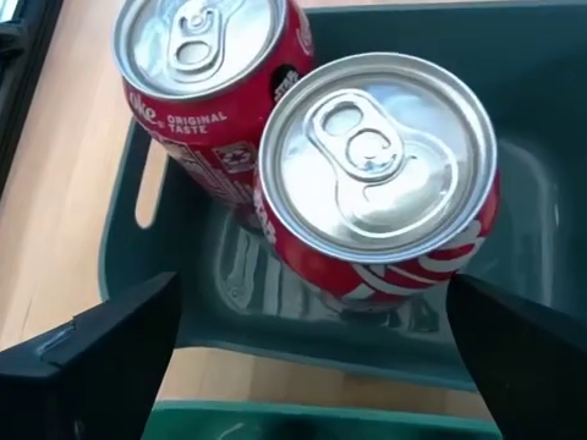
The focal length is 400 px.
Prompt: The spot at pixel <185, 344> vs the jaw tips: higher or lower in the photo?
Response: Lower

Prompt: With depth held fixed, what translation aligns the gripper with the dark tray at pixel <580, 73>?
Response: 12.3 cm right and 5.9 cm up

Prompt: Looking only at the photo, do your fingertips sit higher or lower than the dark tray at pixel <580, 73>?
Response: Lower

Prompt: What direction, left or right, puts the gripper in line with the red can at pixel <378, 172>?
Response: Right

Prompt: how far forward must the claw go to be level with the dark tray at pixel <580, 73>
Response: Approximately 8.2 cm

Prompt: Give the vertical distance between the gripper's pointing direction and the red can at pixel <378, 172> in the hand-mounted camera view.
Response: 3.5 cm up

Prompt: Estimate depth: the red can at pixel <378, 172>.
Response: Approximately 9.4 cm

